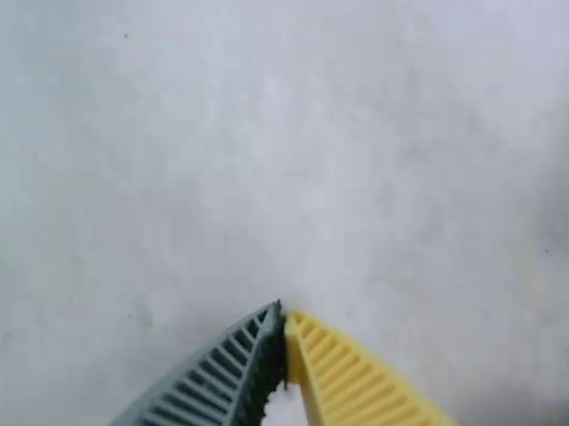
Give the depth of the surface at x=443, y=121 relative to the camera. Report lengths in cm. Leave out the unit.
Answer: 16.8
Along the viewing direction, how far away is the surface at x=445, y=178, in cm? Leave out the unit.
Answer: 16.3
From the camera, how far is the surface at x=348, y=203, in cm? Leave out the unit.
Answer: 16.2
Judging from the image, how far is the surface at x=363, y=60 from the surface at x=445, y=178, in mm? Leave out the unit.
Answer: 50
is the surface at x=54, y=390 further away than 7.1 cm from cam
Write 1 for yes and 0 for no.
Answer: 1
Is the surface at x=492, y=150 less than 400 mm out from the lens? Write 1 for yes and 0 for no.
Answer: 1
